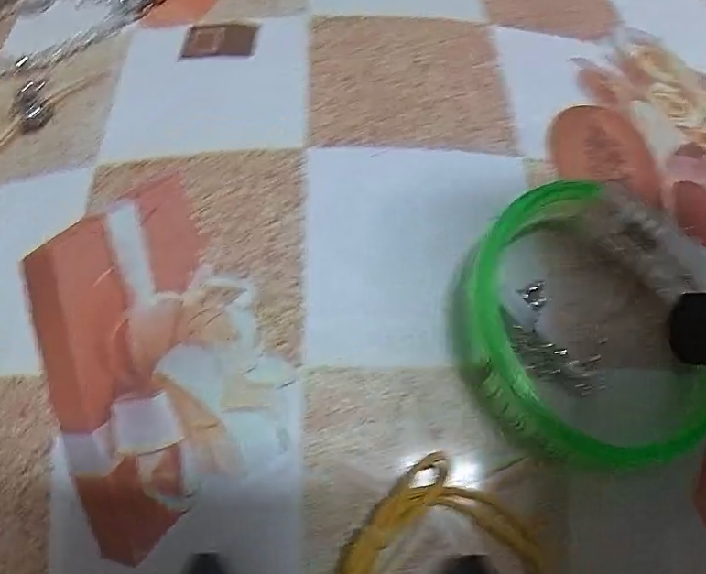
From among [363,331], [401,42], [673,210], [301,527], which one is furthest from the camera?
[401,42]

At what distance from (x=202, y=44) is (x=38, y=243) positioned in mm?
89

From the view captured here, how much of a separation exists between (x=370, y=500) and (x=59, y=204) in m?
0.123

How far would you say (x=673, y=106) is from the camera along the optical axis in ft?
0.603

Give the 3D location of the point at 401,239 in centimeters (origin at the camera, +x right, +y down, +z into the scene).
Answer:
(1.3, -1.3, 15.0)

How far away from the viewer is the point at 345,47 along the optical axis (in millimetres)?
183

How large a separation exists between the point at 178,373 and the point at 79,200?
66mm

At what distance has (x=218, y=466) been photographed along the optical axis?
4.84 inches

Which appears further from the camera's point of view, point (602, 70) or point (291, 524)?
point (602, 70)

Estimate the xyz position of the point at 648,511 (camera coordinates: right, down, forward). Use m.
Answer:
(0.076, 0.053, 0.121)

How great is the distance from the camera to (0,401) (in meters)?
0.127

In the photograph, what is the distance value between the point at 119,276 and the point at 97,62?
94mm

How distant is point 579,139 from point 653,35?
3.58 inches

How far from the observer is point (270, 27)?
18.7 cm

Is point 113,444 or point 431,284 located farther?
point 431,284

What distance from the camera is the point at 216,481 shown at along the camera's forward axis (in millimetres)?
122

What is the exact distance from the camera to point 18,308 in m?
0.139

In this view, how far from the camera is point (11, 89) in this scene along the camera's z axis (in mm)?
177

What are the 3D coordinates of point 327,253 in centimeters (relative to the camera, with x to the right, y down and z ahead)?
(-0.7, -0.9, 14.7)

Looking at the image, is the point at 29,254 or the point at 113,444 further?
the point at 29,254

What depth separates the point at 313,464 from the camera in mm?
124

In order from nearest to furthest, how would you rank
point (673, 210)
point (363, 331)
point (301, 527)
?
point (301, 527) < point (363, 331) < point (673, 210)

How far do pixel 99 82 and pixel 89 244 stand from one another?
6.8 centimetres
